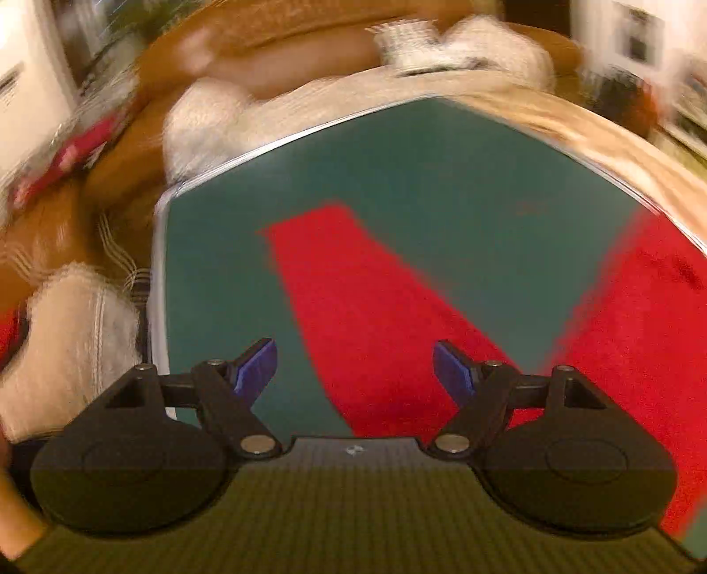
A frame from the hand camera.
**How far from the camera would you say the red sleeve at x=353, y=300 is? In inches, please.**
11.7 inches

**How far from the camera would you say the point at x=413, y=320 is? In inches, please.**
10.7 inches

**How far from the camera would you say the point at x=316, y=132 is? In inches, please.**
22.4 inches

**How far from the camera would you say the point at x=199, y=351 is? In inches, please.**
11.3 inches

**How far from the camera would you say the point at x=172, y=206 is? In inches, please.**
19.7 inches

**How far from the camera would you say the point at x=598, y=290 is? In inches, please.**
9.8 inches

